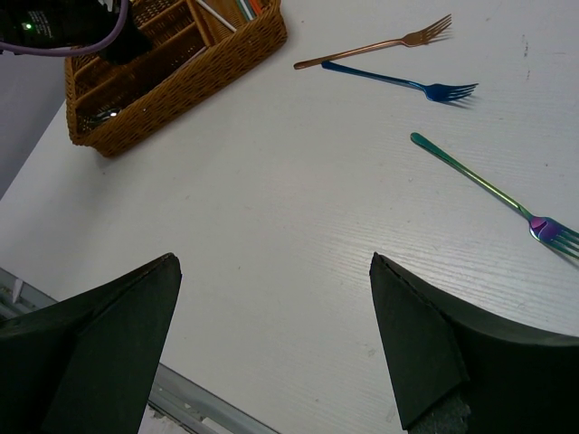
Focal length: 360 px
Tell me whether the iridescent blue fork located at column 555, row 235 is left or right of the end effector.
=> Right.
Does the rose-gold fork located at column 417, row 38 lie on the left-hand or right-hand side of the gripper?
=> Right.
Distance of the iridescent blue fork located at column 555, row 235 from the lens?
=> 30.8 centimetres.
